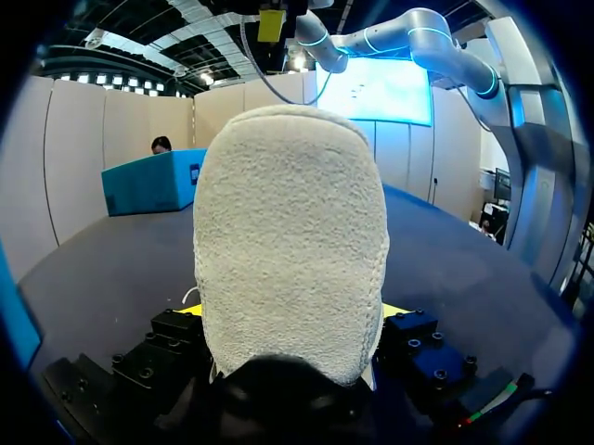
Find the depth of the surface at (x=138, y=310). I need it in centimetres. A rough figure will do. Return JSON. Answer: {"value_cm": 12}
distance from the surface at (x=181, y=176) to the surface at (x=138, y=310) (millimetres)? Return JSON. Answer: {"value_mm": 362}
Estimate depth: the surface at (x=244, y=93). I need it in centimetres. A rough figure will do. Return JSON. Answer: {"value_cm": 207}
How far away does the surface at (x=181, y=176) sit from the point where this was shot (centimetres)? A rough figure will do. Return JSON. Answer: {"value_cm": 40}
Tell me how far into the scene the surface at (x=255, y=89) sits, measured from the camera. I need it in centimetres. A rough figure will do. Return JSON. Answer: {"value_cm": 203}
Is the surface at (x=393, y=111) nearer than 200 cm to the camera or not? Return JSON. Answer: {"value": true}
